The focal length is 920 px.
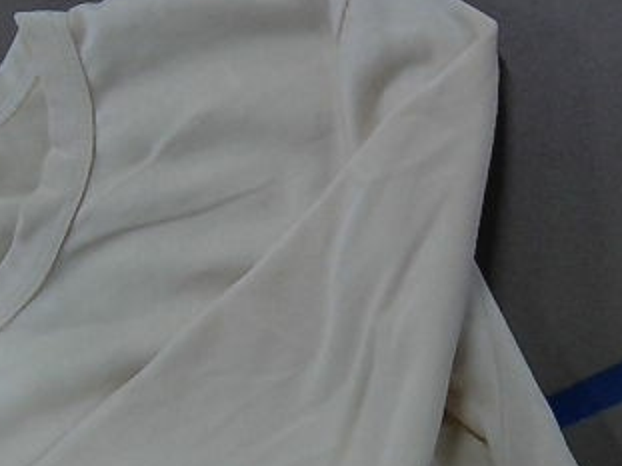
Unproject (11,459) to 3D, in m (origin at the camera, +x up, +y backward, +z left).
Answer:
(-0.078, -0.322, 0.103)

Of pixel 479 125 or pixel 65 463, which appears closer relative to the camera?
pixel 479 125

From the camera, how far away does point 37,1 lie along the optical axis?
0.34 metres

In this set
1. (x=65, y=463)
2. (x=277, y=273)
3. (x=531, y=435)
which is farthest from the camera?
(x=65, y=463)

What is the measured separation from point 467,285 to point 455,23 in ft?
0.25

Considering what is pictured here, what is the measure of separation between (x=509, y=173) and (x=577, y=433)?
0.08m

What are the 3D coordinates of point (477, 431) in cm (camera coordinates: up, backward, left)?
(-5.4, -25.1, -4.6)

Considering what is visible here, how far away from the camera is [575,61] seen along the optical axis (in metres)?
0.27

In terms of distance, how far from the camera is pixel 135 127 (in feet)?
1.04

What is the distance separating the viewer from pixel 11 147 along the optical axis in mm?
334

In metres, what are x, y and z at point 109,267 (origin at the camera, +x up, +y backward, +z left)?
(-0.012, -0.314, 0.068)

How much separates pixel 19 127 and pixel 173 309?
90 millimetres

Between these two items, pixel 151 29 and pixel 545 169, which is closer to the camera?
pixel 545 169

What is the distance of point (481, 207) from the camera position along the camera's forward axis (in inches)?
10.64

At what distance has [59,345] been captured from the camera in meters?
0.32

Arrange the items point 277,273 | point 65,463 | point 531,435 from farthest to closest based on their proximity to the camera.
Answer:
point 65,463 → point 277,273 → point 531,435

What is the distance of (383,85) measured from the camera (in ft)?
0.88

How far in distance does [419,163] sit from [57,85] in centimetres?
14.1

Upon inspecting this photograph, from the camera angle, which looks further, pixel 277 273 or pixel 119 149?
pixel 119 149

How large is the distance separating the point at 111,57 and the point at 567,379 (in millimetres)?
184

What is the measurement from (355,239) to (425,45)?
0.193 feet

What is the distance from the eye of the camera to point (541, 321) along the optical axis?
261 mm

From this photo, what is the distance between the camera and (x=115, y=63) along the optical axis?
0.32 meters
